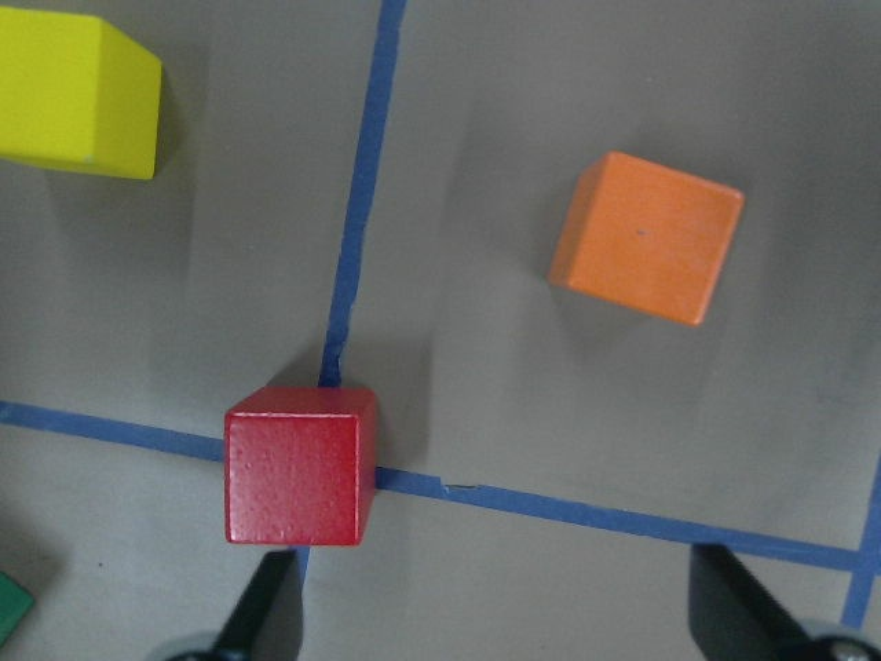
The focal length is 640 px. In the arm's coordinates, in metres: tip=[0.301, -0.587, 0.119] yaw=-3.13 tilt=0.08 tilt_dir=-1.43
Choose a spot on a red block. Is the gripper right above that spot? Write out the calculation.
Red block: pixel (300, 453)
Going straight down, the gripper lands at: (474, 455)
Offset right in the image: about -0.064 m
Offset up in the image: about 0.013 m
Image right, in the arm's axes = (cos(yaw), sin(yaw)) = (cos(-3.13), sin(-3.13)) = (-1.000, -0.012)
Image up, in the arm's axes = (-sin(yaw), cos(yaw)) = (0.012, -1.000)
Move = offset right * image right + offset up * image up = -0.064 * (-1.000, -0.012) + 0.013 * (0.012, -1.000) = (0.064, -0.012) m
Goal = tip + move = (0.301, -0.587) + (0.064, -0.012) = (0.365, -0.599) m
Length of the move = sqrt(0.064^2 + (-0.012)^2) = 0.065 m
Lined up (within 0.02 m)? 0.065 >= 0.02, so no
